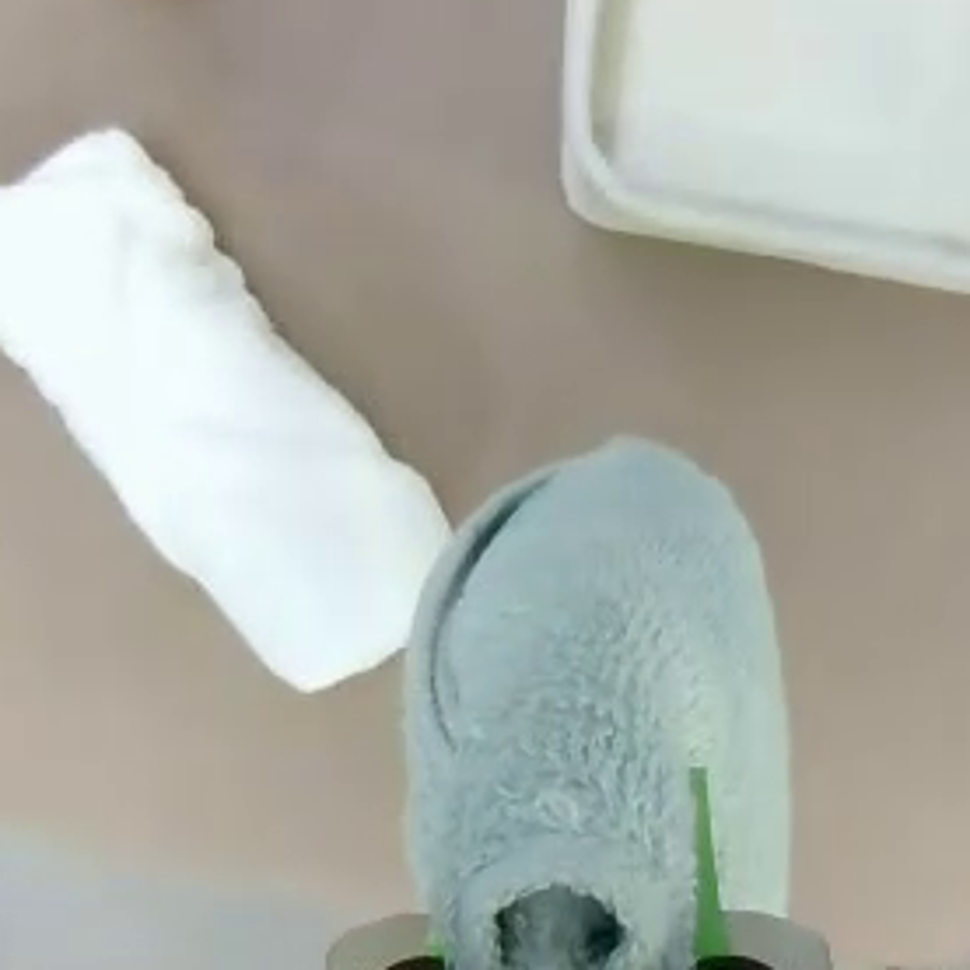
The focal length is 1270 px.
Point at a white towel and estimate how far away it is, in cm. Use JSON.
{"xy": [243, 463], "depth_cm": 41.0}
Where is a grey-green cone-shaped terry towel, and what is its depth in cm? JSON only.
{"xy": [593, 646], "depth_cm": 14.6}
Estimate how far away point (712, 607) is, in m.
0.167
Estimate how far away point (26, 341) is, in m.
0.402
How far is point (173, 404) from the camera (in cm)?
40.5
